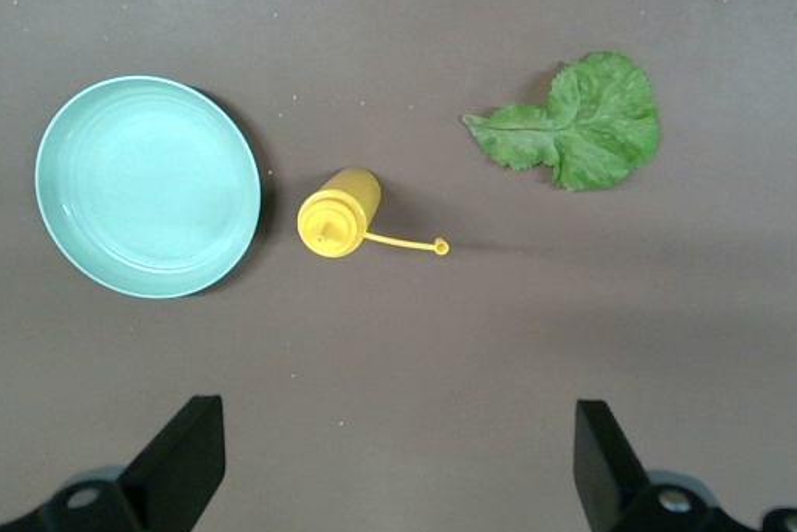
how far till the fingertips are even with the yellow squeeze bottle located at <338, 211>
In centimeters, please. Still 24.3 cm.
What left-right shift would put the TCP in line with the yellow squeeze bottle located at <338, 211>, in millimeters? About 57 mm left, I think.
